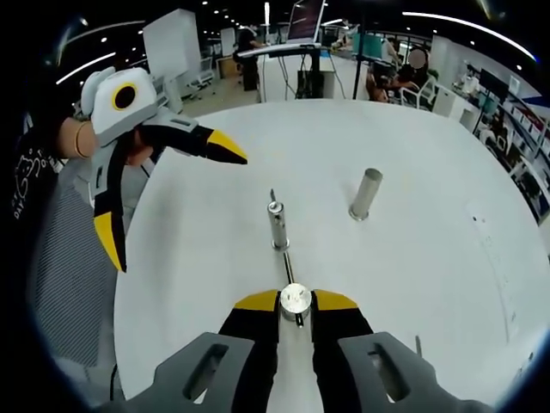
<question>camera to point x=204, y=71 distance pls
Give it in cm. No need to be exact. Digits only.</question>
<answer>267</answer>
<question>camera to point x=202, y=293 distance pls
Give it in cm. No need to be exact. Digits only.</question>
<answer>16</answer>
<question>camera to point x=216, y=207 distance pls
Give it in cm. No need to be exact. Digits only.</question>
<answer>23</answer>
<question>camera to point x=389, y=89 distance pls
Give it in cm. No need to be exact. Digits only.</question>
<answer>149</answer>
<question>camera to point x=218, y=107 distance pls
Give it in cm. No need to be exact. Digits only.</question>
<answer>245</answer>
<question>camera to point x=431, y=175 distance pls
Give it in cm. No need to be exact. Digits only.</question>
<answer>26</answer>
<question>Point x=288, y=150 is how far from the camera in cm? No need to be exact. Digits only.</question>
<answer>30</answer>
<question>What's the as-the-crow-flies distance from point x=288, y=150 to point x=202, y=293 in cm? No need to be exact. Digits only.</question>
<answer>25</answer>
